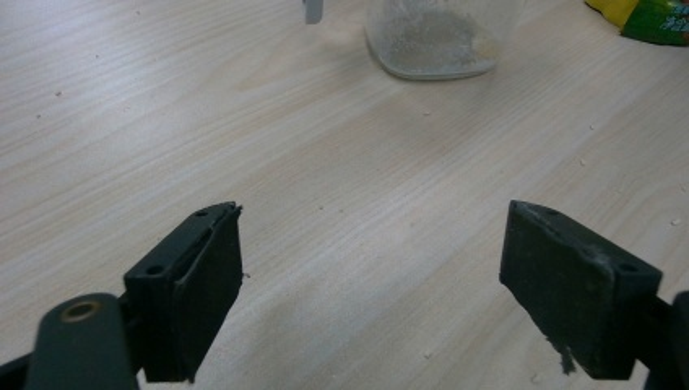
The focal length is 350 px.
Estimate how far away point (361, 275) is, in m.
0.132
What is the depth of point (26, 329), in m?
0.117
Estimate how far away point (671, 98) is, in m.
0.191
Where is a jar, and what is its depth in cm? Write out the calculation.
Position in the image: (436, 38)
Endpoints: (368, 39), (504, 39)
Apparent span = 504 - 368 = 136 px
Real span: about 8.5 cm
Distance from the camera = focal length * real span / apparent span = 350 * 8.5 / 136 = 21.9 cm
